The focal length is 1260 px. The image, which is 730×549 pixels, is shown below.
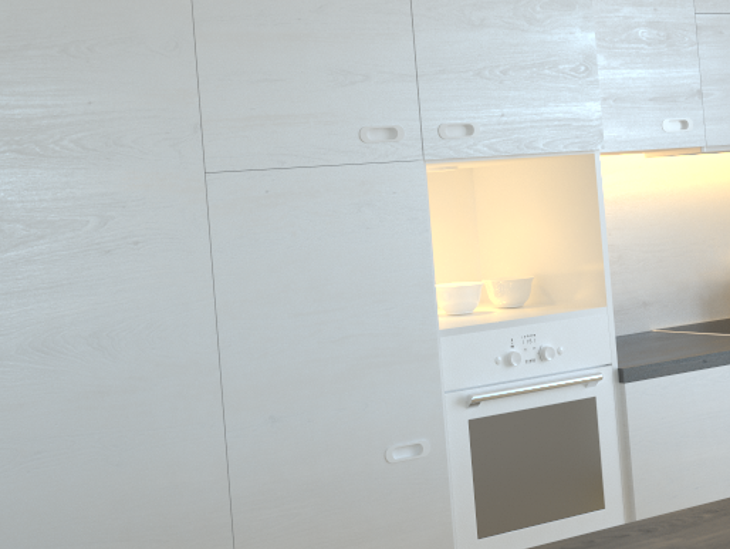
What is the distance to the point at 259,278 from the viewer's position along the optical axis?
2.91m

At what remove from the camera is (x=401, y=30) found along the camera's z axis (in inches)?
123

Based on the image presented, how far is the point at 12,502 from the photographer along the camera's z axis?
262 cm

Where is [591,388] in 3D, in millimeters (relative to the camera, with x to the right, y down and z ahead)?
(611, 306, 3460)

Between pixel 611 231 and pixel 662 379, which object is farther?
pixel 611 231

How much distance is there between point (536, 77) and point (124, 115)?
1.17 meters

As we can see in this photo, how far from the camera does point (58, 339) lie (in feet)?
8.74

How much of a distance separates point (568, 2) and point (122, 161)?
1363 mm

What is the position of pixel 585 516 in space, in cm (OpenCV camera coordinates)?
(59, 65, 345)

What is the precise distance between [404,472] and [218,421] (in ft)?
1.72

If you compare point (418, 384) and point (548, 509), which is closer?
point (418, 384)

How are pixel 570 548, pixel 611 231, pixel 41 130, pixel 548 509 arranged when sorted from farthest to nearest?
pixel 611 231 → pixel 548 509 → pixel 41 130 → pixel 570 548

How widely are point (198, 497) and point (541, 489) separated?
3.27 ft

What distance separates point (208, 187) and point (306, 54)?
1.35ft

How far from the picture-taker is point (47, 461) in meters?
2.65

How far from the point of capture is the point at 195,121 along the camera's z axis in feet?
9.27

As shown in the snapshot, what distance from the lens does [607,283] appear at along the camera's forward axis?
3.49m

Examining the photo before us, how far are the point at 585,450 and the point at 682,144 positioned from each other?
1.05m

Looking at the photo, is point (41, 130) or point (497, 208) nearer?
point (41, 130)

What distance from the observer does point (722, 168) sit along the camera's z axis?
4.53 meters

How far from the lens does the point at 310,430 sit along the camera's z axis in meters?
2.99

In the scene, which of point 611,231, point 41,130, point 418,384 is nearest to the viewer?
point 41,130

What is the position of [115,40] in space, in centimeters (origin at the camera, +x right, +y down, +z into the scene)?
(-55, -51, 272)
